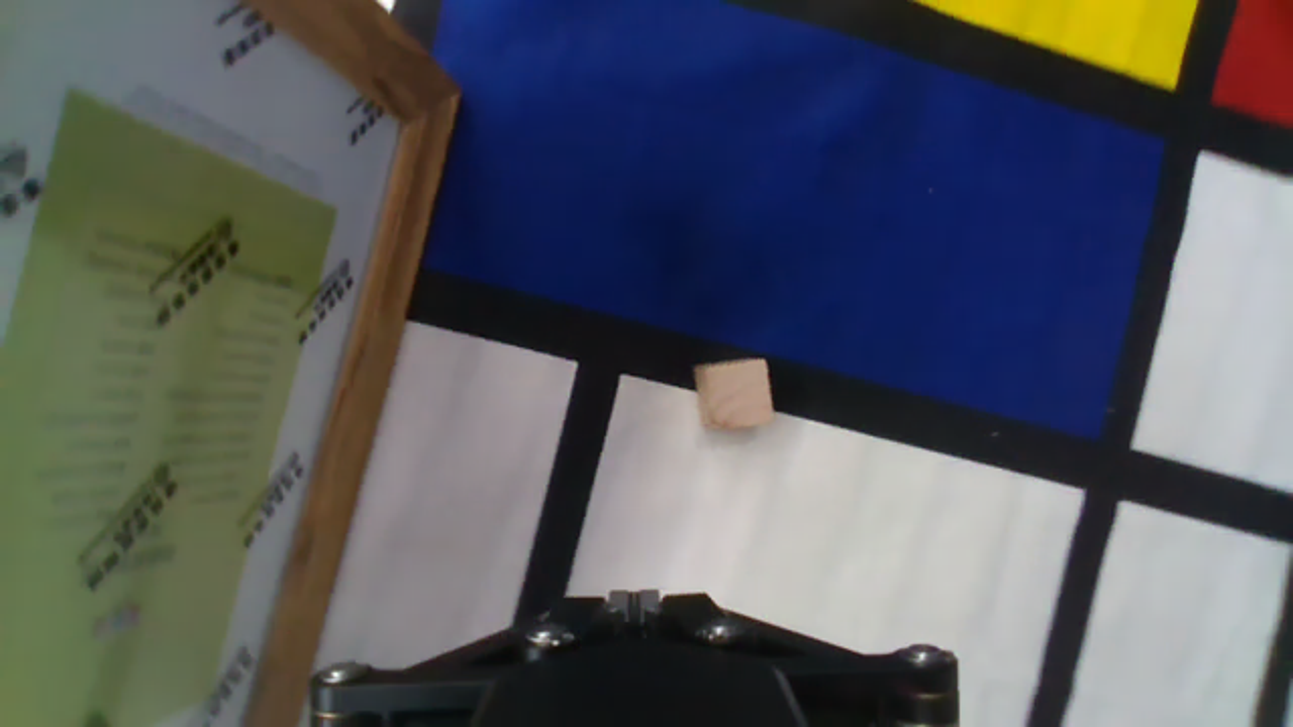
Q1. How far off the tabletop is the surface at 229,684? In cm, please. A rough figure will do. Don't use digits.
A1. Five centimetres

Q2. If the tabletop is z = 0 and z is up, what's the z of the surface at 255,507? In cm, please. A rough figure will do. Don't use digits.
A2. Six centimetres

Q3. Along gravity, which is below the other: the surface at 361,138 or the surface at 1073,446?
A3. The surface at 1073,446

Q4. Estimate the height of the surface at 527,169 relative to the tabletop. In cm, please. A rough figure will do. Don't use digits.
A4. Zero centimetres

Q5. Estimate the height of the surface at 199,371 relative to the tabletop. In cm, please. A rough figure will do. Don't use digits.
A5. Twelve centimetres

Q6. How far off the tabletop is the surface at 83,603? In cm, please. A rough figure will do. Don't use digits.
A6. Fifteen centimetres

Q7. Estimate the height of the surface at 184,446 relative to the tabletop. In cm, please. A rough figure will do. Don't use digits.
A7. Twelve centimetres

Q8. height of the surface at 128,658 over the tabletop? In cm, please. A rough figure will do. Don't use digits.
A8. Twelve centimetres

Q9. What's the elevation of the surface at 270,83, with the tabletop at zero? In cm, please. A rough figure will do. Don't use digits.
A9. Twelve centimetres

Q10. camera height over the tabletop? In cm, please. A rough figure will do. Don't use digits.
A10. Forty-three centimetres

